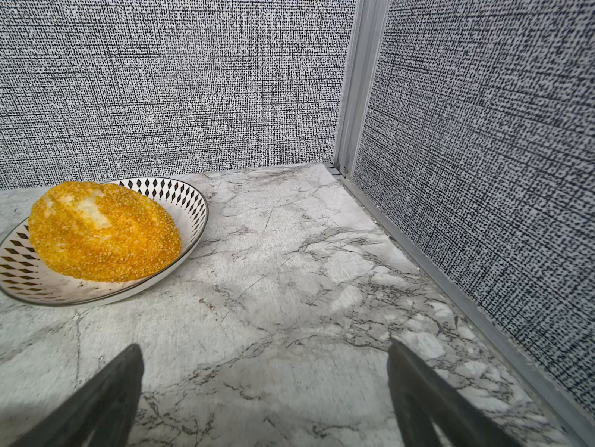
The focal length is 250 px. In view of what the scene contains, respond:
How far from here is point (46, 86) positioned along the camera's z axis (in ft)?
1.082

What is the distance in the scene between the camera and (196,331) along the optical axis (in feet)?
0.694

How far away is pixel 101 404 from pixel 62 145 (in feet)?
1.588

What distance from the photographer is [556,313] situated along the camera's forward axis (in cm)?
26.5

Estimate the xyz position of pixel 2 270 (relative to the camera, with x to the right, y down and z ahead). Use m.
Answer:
(-0.266, 0.040, 0.194)

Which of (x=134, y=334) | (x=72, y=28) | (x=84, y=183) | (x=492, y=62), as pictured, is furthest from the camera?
(x=72, y=28)

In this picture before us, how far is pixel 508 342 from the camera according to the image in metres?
0.242

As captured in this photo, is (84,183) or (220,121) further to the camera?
(220,121)

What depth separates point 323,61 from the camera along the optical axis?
446 mm

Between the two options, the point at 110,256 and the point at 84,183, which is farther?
the point at 84,183

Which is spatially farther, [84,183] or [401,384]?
[84,183]

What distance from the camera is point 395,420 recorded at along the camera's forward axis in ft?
0.597

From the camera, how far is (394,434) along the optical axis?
0.176m

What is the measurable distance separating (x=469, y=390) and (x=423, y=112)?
1.010ft

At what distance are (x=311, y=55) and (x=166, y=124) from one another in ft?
0.908

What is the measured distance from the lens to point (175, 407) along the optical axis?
169 millimetres

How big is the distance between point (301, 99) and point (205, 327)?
398 millimetres

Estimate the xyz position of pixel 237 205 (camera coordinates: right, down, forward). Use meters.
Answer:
(-0.093, -0.025, 0.371)

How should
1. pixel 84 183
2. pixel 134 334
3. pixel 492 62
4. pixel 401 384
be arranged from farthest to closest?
pixel 492 62
pixel 84 183
pixel 134 334
pixel 401 384

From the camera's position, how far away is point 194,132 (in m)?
0.427

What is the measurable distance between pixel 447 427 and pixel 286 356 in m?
0.149

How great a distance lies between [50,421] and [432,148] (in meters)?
0.413

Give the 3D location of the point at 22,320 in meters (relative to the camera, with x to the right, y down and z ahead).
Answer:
(-0.253, 0.083, 0.201)
